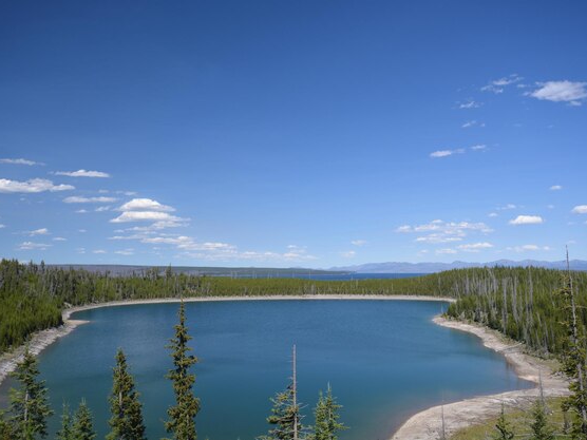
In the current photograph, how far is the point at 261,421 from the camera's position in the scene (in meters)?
60.7

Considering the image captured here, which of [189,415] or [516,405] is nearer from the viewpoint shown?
[189,415]

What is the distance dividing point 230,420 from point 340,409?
15.9m

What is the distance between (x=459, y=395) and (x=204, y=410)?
40861mm

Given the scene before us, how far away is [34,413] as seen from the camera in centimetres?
4236

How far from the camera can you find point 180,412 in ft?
112

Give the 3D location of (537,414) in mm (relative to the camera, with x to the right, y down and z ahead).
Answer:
(20124, 15986, 37416)

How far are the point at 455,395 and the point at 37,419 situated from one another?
6018 centimetres

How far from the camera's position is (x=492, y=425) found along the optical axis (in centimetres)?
5594

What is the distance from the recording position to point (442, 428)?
51.7 metres

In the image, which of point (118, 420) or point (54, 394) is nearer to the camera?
point (118, 420)

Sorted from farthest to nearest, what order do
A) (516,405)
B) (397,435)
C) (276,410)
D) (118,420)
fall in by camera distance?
(516,405)
(397,435)
(118,420)
(276,410)

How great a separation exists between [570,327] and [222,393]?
187ft

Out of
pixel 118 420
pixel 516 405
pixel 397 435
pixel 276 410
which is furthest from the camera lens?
pixel 516 405

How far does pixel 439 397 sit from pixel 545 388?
18034 millimetres

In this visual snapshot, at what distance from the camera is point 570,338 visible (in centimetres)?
3354

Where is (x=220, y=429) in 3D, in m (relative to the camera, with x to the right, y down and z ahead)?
(-9.23, 26.37, 56.87)

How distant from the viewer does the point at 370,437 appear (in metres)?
54.4

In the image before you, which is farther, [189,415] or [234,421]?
[234,421]

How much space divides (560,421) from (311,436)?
40808 mm

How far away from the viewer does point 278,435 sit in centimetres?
3213

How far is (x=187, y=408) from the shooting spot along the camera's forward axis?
33.9 metres

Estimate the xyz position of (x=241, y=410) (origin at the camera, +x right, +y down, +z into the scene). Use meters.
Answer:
(-7.52, 27.42, 65.04)
